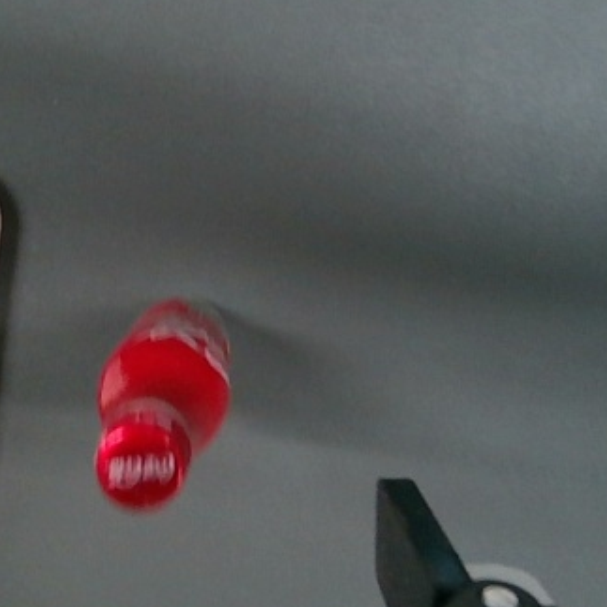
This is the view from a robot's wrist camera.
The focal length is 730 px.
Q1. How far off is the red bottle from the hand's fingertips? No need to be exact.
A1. Looks like 10 centimetres.

